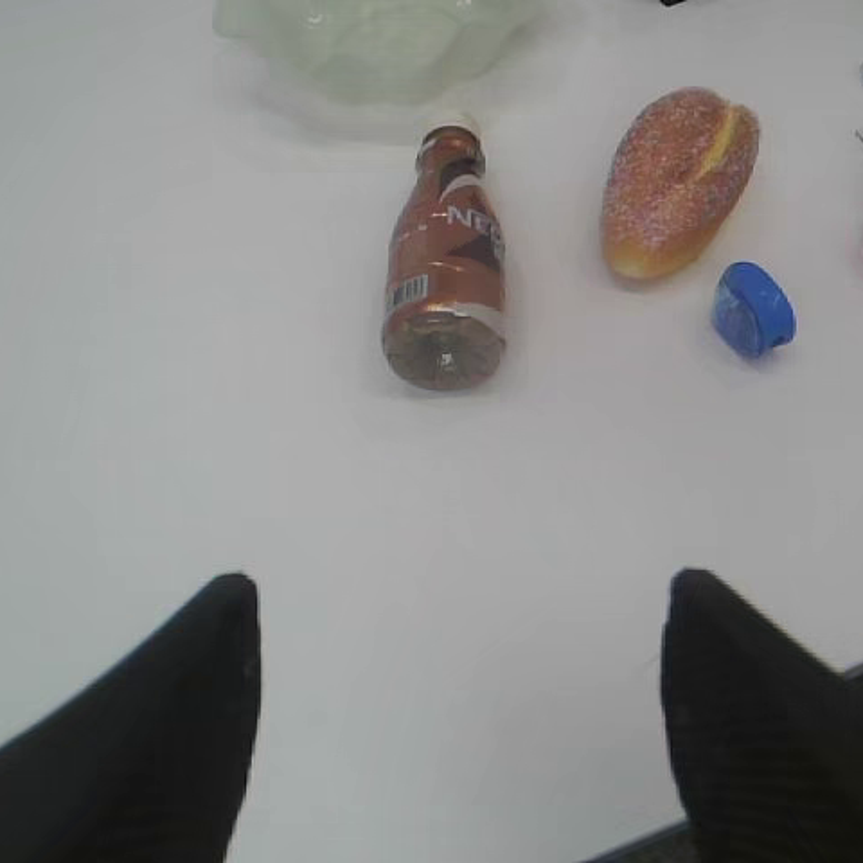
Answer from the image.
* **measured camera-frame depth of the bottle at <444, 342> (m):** 0.40
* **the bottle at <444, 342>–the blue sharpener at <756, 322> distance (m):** 0.14
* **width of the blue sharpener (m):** 0.04
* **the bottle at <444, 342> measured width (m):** 0.05
